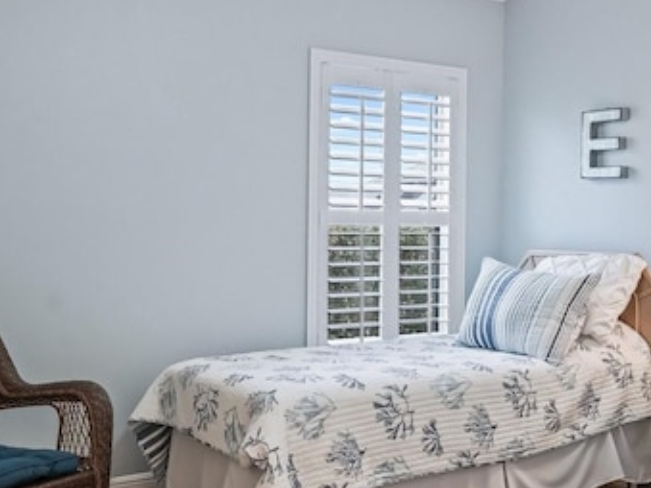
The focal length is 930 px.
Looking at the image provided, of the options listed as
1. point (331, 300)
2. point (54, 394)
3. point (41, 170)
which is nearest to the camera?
point (54, 394)

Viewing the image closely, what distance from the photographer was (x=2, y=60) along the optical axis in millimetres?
3762

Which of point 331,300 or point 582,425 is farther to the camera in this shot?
point 331,300

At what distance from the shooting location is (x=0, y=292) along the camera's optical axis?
12.4 feet

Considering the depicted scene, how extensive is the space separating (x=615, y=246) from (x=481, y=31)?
1.42 m

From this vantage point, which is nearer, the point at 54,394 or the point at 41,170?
the point at 54,394

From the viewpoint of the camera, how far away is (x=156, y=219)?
411cm

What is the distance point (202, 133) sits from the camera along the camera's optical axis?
13.8 ft

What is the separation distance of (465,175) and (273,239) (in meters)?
1.22

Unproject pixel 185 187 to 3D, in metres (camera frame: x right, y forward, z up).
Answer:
(-0.62, 4.18, 0.25)

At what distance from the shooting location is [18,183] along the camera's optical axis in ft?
12.5

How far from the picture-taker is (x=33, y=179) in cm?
383

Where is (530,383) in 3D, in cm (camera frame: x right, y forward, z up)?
(82, 368, -56)

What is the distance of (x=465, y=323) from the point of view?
14.0ft

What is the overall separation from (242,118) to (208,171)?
0.30m

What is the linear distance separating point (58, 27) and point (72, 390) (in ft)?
5.06

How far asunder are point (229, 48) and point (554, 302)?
1844 millimetres

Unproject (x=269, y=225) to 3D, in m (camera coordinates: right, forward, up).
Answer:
(-0.26, 4.40, 0.09)

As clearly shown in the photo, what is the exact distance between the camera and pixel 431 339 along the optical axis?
4.47 m

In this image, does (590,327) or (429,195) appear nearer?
(590,327)

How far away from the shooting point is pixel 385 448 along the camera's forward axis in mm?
3301

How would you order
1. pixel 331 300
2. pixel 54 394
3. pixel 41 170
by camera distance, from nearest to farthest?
1. pixel 54 394
2. pixel 41 170
3. pixel 331 300

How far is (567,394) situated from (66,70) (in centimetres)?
245
